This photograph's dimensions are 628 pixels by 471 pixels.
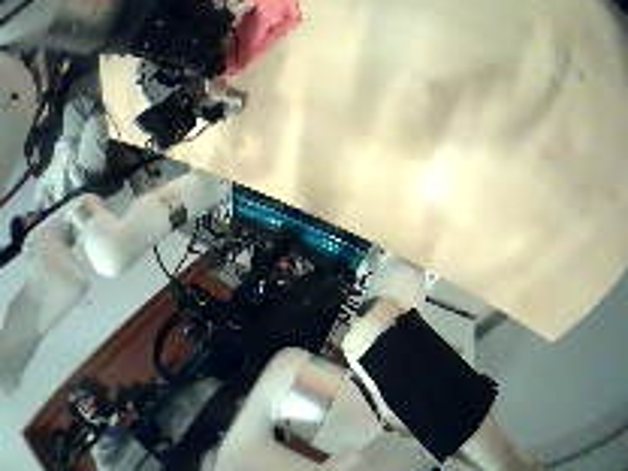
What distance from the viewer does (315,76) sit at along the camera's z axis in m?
0.264

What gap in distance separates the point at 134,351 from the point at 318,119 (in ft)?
5.581

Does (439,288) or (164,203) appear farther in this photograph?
(439,288)

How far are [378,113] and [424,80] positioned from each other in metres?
0.068

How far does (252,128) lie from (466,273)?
1.331 ft

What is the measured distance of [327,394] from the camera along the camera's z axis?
0.198m

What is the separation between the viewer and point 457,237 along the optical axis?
0.298m

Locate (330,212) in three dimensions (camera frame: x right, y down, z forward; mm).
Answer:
(27, -37, 370)

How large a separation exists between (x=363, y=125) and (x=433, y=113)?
0.087 metres

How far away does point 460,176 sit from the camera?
0.258 meters

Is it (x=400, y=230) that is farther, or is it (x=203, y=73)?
(x=400, y=230)

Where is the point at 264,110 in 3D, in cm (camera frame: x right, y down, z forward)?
(-7.1, -19.2, 31.6)

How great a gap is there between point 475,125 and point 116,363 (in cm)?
189.4

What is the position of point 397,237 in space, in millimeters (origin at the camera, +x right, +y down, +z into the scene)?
(127, 1, 342)

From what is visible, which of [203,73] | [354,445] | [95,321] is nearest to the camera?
[354,445]

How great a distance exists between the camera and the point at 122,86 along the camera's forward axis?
0.385 m

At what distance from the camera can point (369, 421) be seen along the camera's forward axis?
17.9 cm

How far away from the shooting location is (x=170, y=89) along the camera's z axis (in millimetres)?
236

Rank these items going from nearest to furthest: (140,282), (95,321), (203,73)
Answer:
(203,73) < (95,321) < (140,282)

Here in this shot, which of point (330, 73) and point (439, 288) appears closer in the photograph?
point (330, 73)

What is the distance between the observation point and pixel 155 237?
1.147 feet

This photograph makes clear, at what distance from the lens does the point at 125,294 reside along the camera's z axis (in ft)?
4.230
